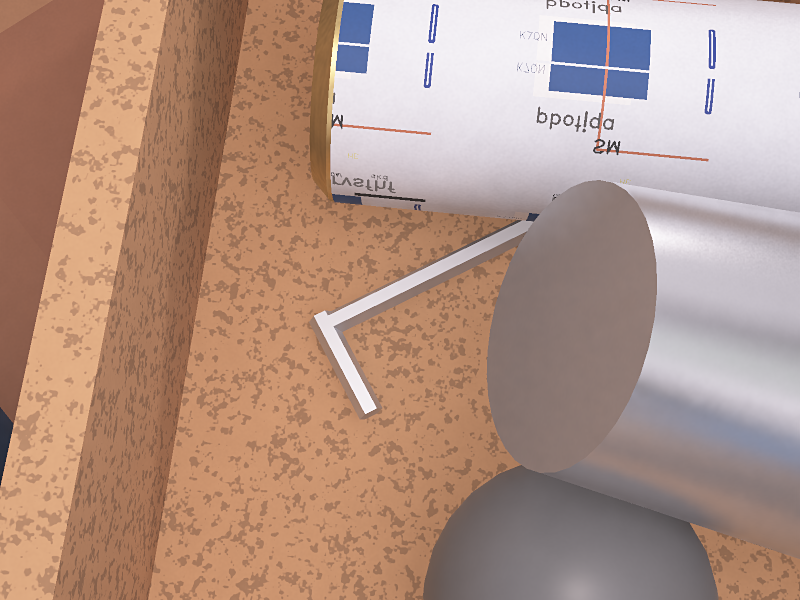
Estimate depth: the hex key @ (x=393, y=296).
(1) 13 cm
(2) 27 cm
(2)
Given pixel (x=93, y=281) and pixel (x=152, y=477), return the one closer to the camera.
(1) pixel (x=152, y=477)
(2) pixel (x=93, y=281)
(2)
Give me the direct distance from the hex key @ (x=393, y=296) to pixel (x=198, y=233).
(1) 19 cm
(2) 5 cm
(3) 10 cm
(2)
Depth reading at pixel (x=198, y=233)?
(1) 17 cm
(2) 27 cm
(2)
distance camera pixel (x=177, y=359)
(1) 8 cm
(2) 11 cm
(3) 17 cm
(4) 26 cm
(4)
